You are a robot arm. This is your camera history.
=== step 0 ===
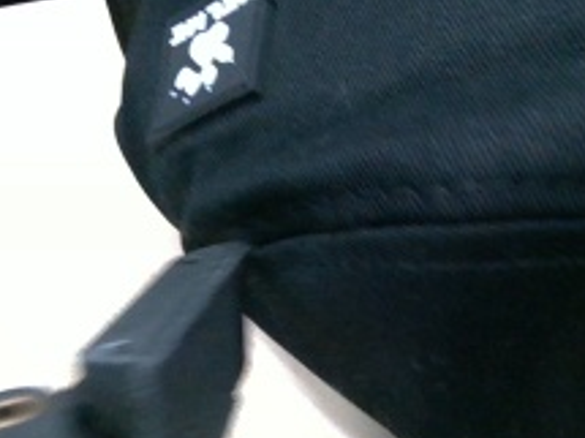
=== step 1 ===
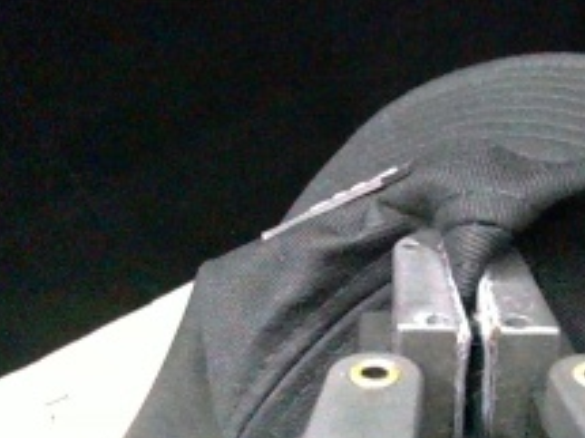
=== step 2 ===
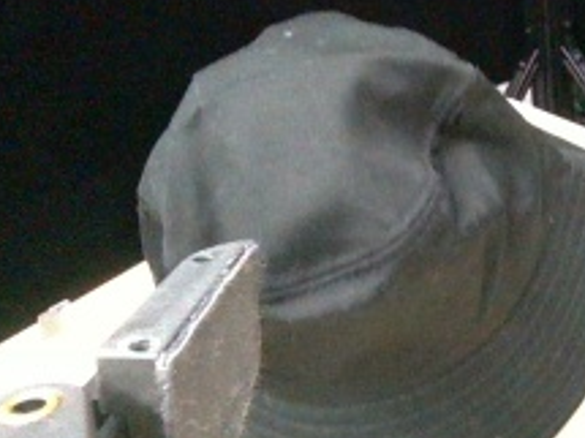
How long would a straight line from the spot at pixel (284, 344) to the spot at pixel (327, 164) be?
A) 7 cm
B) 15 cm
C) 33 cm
A
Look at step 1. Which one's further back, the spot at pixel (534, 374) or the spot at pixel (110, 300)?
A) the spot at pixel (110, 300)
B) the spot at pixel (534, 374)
A
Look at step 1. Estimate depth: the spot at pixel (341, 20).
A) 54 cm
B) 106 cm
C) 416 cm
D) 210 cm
B
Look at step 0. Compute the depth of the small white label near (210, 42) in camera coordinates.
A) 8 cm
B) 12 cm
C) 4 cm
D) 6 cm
B
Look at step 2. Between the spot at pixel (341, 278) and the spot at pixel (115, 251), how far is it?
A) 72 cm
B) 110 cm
B
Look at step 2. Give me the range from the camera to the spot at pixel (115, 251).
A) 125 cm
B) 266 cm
A
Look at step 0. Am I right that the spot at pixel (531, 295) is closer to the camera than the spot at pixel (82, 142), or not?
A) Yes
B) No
A
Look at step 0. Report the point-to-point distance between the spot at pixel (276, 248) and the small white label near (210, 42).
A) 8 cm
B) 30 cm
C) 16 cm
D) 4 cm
D
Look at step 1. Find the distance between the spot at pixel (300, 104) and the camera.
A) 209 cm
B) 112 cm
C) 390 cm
B
